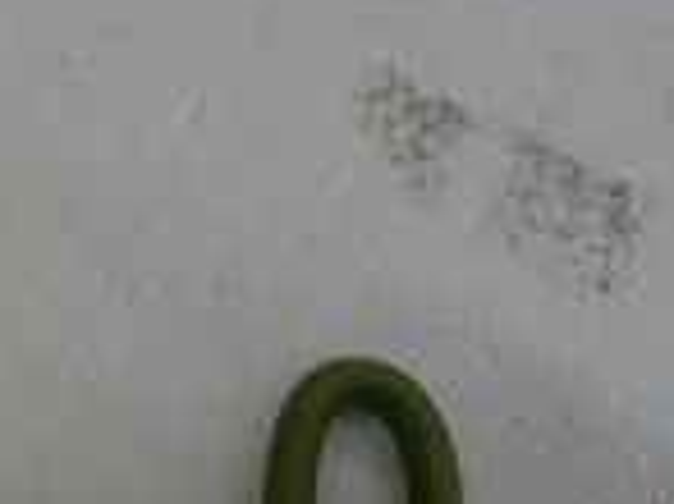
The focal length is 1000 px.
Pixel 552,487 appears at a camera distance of 14 cm.
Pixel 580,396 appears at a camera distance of 15 cm.
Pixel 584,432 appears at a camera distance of 15 cm.
